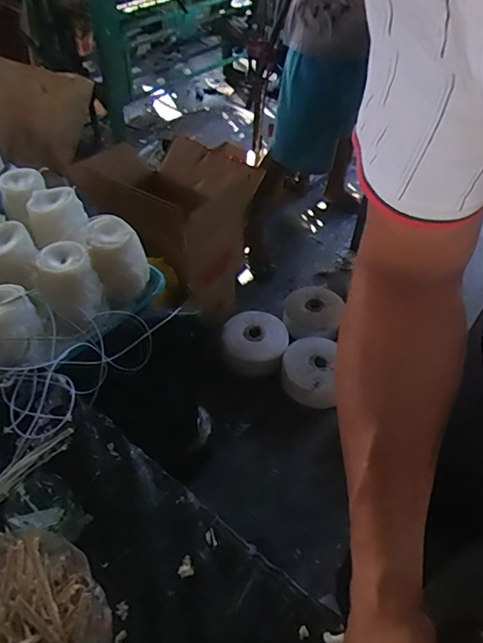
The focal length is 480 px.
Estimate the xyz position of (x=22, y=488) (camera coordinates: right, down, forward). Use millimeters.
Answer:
(-185, 141, 403)

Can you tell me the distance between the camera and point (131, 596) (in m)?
0.400

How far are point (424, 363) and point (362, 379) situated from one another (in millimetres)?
46

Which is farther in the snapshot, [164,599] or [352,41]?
[352,41]

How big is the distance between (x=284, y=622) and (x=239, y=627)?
3.7cm

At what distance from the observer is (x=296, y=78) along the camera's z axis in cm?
146.0

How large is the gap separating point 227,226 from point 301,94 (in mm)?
480

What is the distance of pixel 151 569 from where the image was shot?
1.351ft

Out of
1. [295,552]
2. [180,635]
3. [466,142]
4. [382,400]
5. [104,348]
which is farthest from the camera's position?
[295,552]

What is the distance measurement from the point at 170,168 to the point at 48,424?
115.1 cm

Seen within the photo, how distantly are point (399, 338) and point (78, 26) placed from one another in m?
2.521

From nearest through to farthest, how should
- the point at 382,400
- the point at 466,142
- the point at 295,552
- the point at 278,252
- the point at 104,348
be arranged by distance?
the point at 466,142 → the point at 382,400 → the point at 104,348 → the point at 295,552 → the point at 278,252

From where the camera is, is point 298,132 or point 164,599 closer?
point 164,599

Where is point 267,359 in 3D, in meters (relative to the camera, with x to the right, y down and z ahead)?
(0.082, 0.120, 1.510)

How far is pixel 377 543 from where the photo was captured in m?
0.312

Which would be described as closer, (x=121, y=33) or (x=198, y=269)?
(x=198, y=269)

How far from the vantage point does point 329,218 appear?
7.142ft

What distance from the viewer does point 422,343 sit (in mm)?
347

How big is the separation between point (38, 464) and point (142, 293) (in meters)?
0.282

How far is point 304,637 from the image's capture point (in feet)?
1.247

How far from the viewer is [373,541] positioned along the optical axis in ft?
1.029

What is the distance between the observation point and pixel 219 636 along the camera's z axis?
0.383 meters

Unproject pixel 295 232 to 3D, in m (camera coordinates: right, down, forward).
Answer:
(0.236, -0.385, 2.072)
